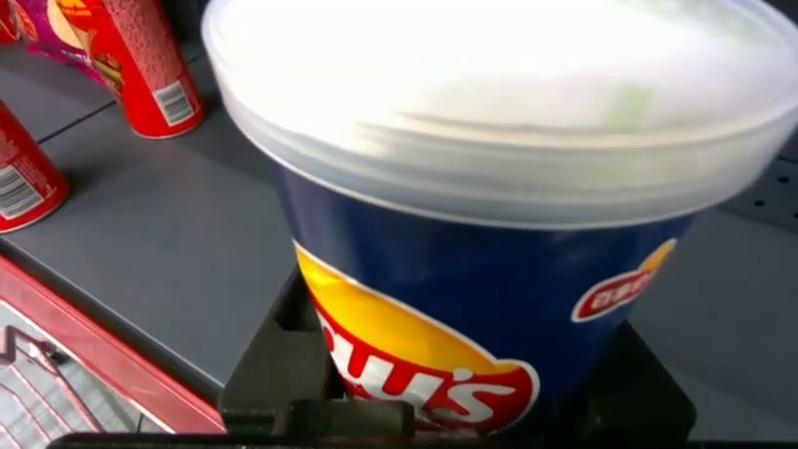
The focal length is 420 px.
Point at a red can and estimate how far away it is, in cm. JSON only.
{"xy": [120, 26], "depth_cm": 29.0}
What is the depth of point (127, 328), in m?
0.249
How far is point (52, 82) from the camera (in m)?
0.433
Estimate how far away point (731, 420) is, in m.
0.222
